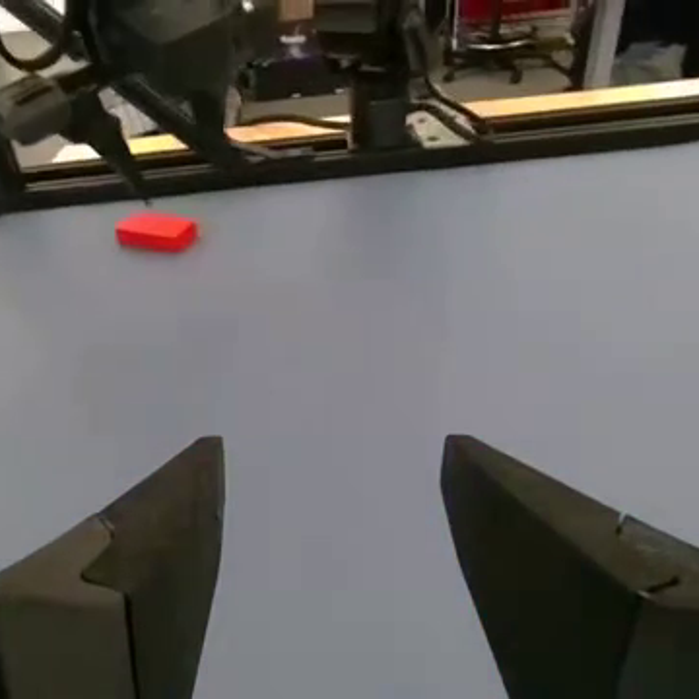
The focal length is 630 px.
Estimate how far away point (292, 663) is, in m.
0.226
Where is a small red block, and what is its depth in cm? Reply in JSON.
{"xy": [156, 232], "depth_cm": 48.0}
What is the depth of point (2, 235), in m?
0.540
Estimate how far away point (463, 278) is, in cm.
40.7
